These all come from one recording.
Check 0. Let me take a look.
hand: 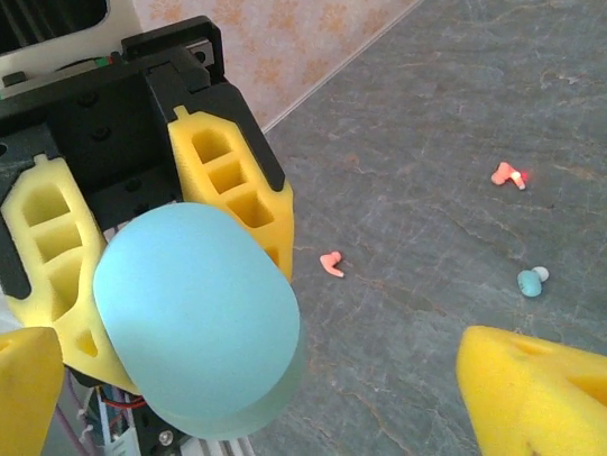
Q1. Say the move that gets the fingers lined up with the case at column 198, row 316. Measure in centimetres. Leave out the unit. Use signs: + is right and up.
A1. -1.3, +0.6

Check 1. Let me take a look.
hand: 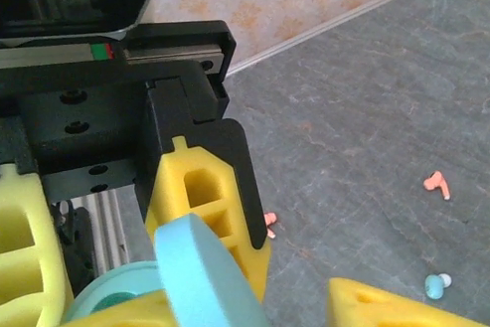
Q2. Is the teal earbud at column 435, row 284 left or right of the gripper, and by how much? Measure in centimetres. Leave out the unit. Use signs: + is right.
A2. +15.2

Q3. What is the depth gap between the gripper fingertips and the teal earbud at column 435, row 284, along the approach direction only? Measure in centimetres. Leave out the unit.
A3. 19.5

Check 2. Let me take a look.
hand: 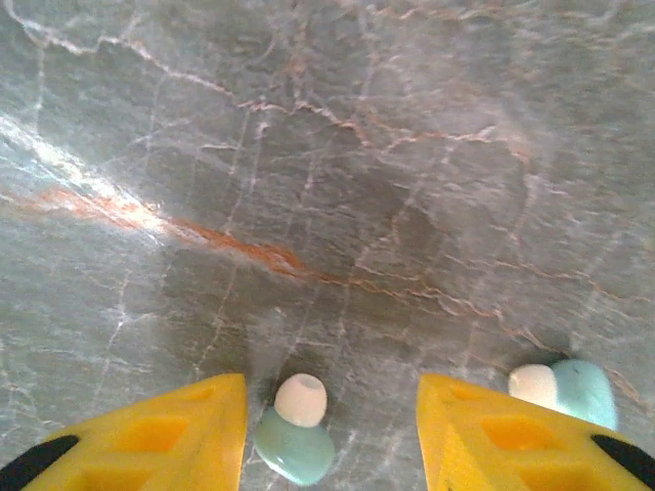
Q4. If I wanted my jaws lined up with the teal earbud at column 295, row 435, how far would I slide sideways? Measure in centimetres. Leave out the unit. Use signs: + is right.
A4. -0.9

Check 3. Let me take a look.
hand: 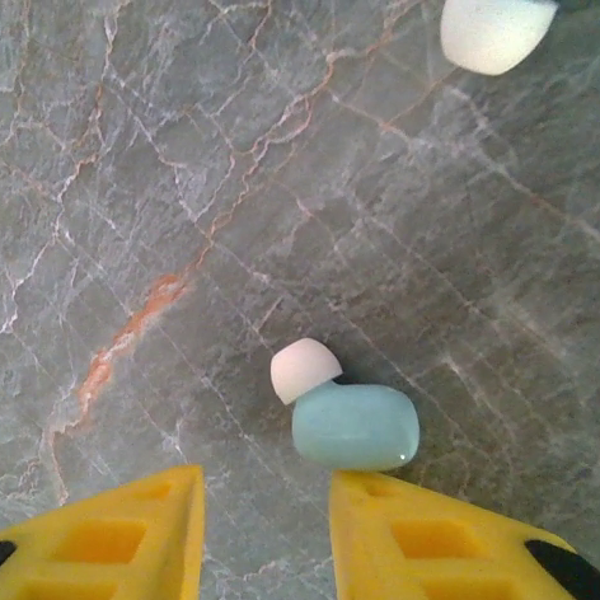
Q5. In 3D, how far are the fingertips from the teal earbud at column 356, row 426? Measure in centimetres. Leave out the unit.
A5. 2.3

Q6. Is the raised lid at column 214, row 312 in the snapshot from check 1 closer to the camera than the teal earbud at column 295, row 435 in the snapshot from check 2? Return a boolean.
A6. True

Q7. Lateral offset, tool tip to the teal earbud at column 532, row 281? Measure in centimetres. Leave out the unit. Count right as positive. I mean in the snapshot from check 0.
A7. +22.0

